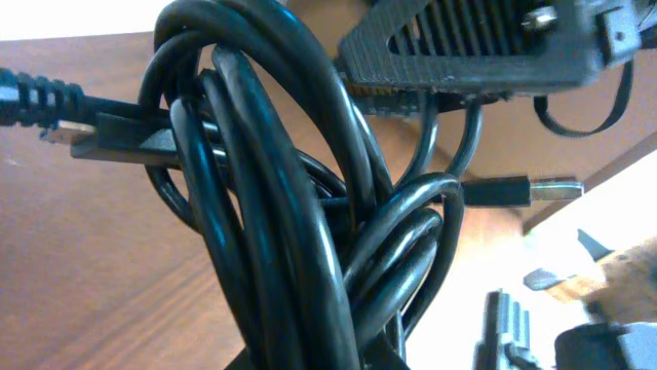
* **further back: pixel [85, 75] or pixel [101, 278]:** pixel [85, 75]
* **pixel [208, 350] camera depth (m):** 0.30
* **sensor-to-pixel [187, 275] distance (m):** 0.33
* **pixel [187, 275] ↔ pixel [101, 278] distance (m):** 0.07
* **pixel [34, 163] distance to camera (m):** 0.34
